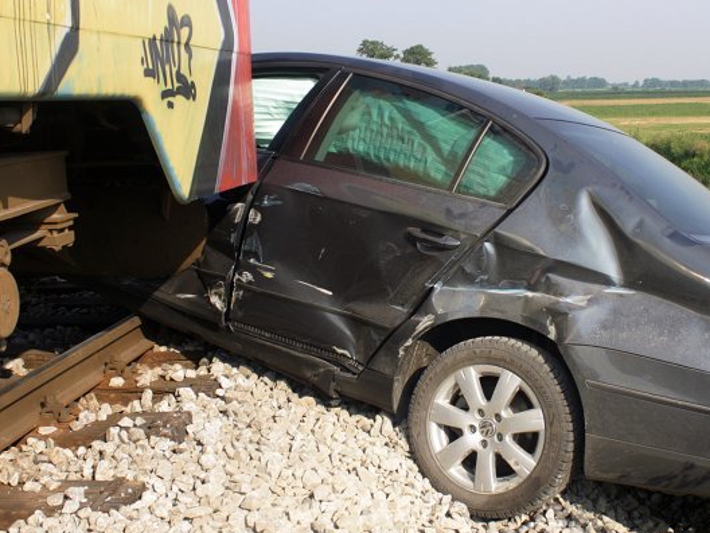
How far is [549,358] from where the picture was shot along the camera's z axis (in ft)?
14.0

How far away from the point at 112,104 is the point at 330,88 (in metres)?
1.22

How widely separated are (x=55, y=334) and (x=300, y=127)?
2305mm

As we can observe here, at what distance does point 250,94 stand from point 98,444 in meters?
2.06

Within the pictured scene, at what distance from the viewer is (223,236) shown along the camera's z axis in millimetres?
5411

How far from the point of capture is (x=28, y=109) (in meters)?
3.67

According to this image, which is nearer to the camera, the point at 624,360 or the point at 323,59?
the point at 624,360

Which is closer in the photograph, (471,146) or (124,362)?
(471,146)

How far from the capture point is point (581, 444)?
4221 mm

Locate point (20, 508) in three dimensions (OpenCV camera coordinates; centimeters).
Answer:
(-133, 96, 393)

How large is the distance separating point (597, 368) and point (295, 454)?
1434mm

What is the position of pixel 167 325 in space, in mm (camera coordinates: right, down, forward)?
(-1107, 344, 5787)

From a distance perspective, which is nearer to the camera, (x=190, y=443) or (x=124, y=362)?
(x=190, y=443)

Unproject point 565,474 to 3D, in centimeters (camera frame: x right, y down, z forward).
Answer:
(89, 88, 418)

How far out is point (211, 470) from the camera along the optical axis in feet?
14.1

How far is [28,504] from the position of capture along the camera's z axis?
3.95m

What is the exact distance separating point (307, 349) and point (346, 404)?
1.33ft

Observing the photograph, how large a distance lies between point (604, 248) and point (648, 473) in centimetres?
94

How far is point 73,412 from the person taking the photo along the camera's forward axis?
496cm

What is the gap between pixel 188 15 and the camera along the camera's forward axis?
15.0ft

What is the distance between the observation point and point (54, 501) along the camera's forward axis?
13.0ft
